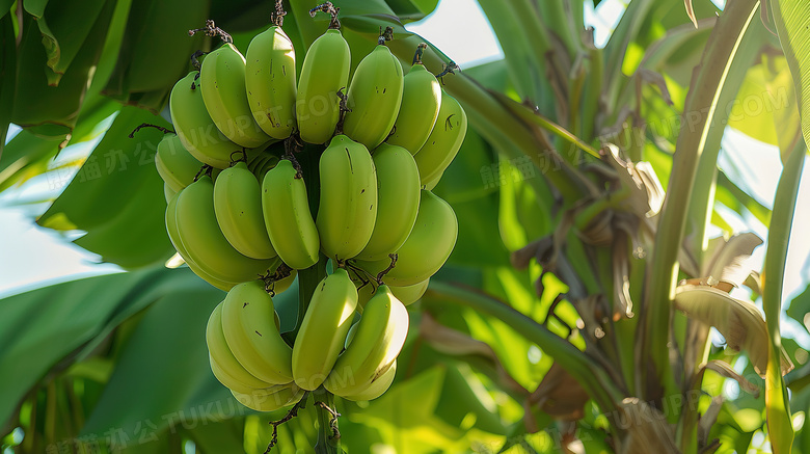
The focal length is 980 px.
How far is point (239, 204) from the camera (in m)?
1.054
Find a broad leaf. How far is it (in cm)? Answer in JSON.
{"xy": [165, 370], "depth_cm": 165.9}
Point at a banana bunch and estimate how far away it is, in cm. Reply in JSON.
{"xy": [311, 206], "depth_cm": 108.3}
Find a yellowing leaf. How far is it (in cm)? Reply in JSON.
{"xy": [730, 322], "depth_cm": 135.0}
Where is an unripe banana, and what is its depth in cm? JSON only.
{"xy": [346, 198], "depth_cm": 103.6}
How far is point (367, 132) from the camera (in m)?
1.091
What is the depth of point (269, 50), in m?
1.082
